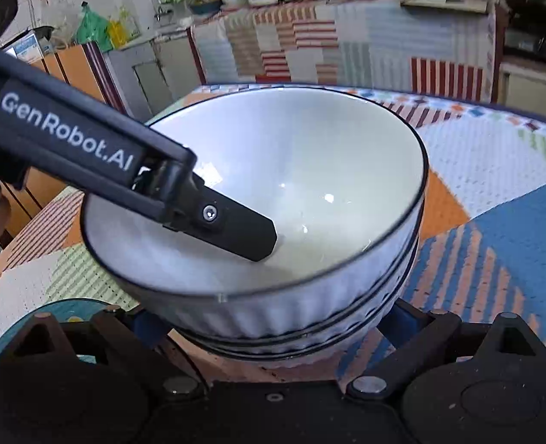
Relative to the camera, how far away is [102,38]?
1849 mm

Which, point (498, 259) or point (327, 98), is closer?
point (327, 98)

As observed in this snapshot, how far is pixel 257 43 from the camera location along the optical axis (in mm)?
1244

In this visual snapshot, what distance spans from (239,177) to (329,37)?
114.1cm

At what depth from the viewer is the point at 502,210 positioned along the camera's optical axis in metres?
0.224

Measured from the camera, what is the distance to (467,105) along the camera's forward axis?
34.4 centimetres

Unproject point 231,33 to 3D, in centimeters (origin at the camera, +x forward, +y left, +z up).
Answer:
(127.6, 19.0, 85.3)

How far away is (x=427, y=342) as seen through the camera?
0.070 metres

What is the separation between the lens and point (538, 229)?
0.199 metres

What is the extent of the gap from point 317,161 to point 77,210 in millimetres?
340

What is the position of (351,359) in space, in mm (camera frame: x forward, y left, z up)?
(167, -45, -78)

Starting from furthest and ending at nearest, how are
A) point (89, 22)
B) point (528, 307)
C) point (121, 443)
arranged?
point (89, 22) → point (528, 307) → point (121, 443)

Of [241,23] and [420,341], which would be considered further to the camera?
[241,23]

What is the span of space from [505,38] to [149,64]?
190.9 centimetres

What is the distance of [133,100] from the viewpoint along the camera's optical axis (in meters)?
2.126

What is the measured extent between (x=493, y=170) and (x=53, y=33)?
251.0 cm

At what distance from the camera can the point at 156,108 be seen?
80.29 inches
